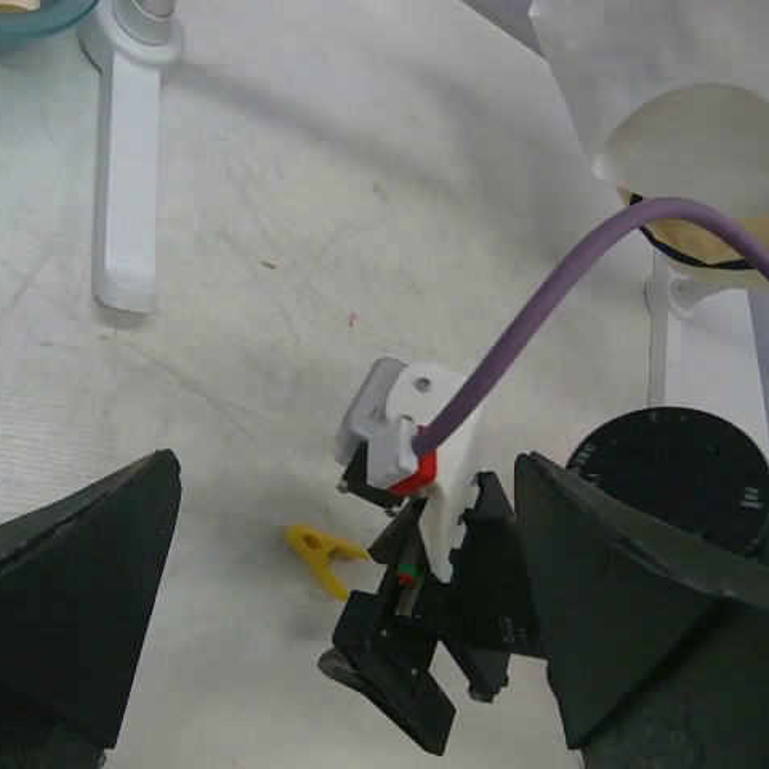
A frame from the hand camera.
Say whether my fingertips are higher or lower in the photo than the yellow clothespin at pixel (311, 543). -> higher
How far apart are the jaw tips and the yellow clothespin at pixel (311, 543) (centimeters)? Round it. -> 26 centimeters
